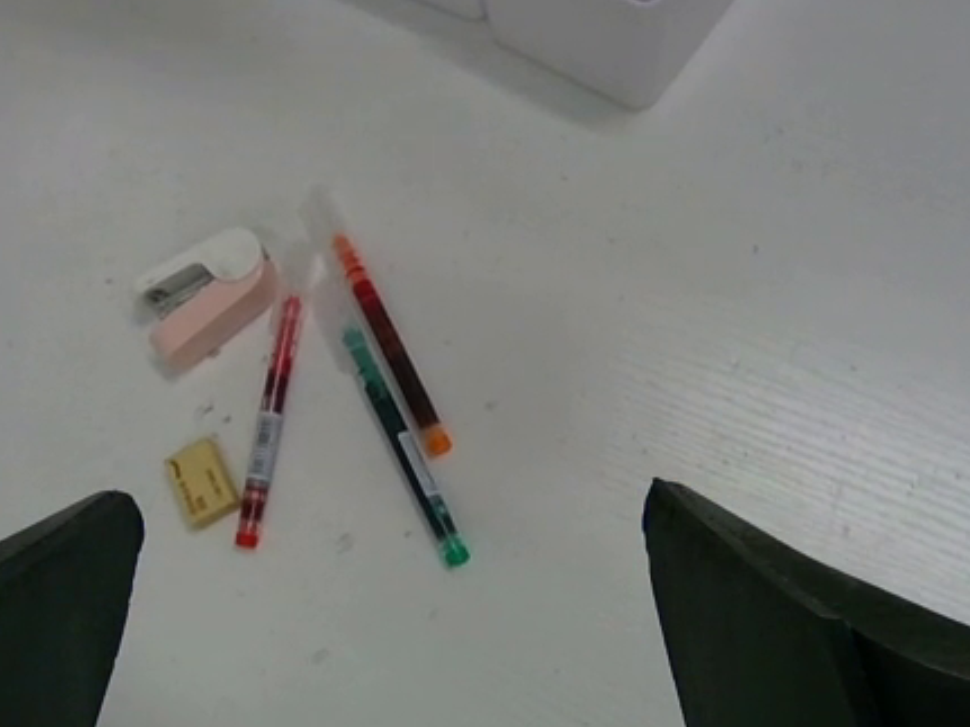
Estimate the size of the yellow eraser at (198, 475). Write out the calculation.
Physical span ≈ 3.4 cm
Opposite edges: (187, 448), (217, 521)
Span in pixels = sqrt((217 - 187)^2 + (521 - 448)^2) = 79 px
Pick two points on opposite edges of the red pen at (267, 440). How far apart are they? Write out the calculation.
Physical span ≈ 12.1 cm
Opposite edges: (249, 550), (293, 286)
Span in pixels = sqrt((293 - 249)^2 + (550 - 286)^2) = 268 px
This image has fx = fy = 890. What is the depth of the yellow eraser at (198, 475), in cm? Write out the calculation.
Depth = focal length * physical span / span in pixels = 890 * 3.4 / 79 = 38.3 cm
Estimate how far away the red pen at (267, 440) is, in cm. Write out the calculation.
Depth = focal length * physical span / span in pixels = 890 * 12.1 / 268 = 40.2 cm
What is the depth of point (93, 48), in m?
0.476
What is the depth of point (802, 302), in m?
0.366
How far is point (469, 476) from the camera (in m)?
0.368
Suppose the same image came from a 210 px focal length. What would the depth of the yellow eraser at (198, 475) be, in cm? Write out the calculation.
Depth = focal length * physical span / span in pixels = 210 * 3.4 / 79 = 9.0 cm
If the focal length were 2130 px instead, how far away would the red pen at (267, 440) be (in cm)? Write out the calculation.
Depth = focal length * physical span / span in pixels = 2130 * 12.1 / 268 = 96.2 cm
